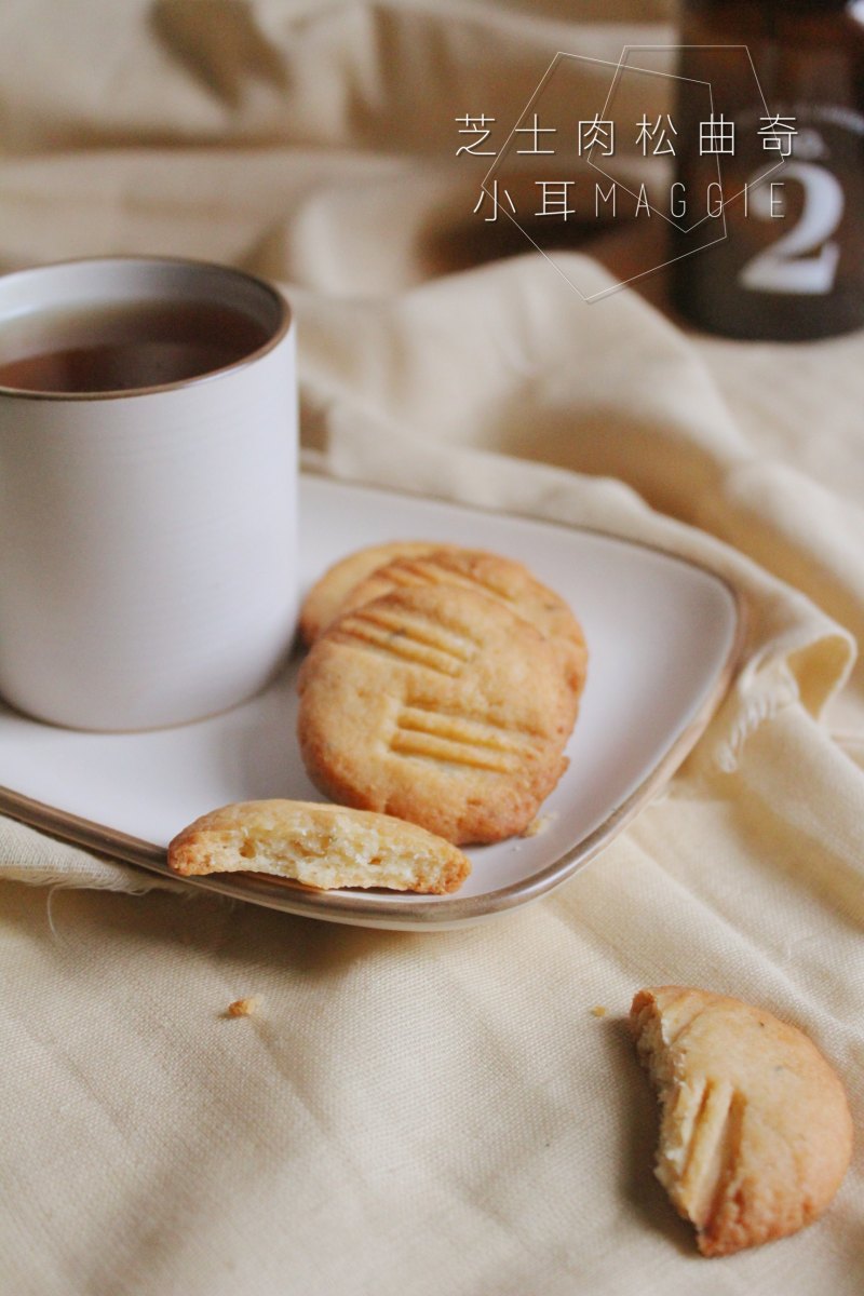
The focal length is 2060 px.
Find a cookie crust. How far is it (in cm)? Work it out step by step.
Location: (740, 1116)
Edges: (683, 986), (790, 1232)
Span in the image = sqrt((790 - 683)**2 + (1232 - 986)**2) = 268 px
True span ~ 5.0 cm
Depth = focal length * true span / span in the image = 2060 * 5.0 / 268 = 38.4 cm
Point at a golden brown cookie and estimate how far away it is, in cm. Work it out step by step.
Location: (319, 847)
Edges: (176, 836), (469, 864)
Span in the image = sqrt((469 - 176)**2 + (864 - 836)**2) = 294 px
True span ~ 5.8 cm
Depth = focal length * true span / span in the image = 2060 * 5.8 / 294 = 40.6 cm
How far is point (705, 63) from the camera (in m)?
0.606
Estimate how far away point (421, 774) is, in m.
0.432
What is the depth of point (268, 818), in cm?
40.6
